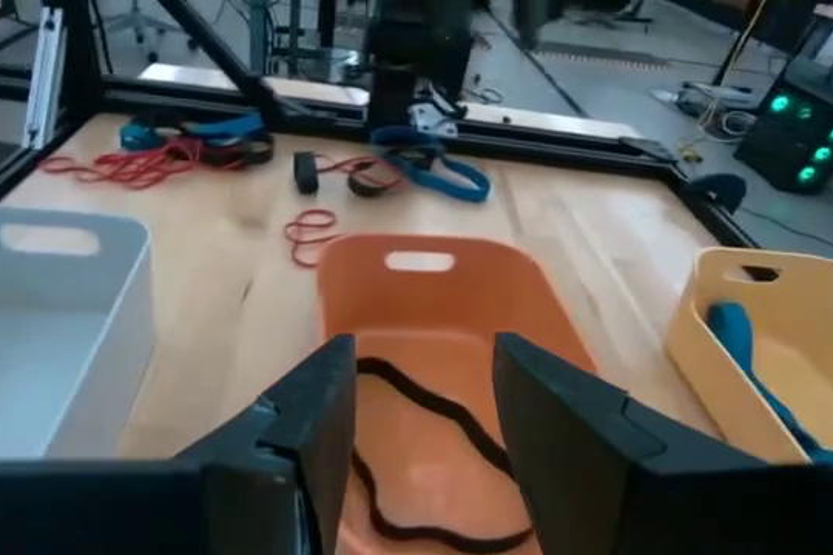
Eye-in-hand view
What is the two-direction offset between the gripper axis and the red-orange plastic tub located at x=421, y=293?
2.5 centimetres right, then 8.1 centimetres down
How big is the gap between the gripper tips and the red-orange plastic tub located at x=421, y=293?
24.6 centimetres
